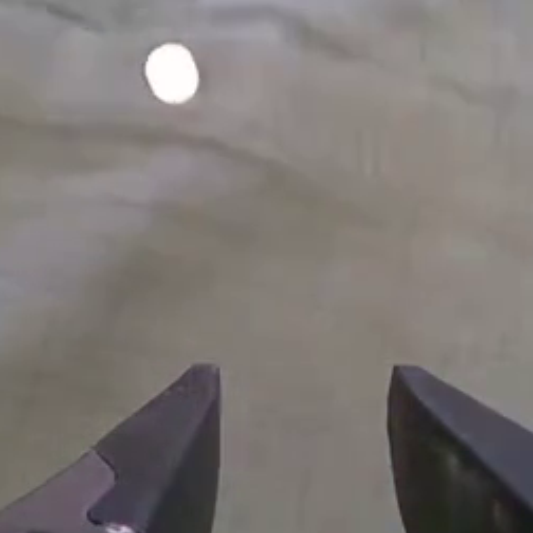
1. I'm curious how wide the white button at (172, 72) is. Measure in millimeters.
12 mm
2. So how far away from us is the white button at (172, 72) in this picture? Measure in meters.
0.161 m
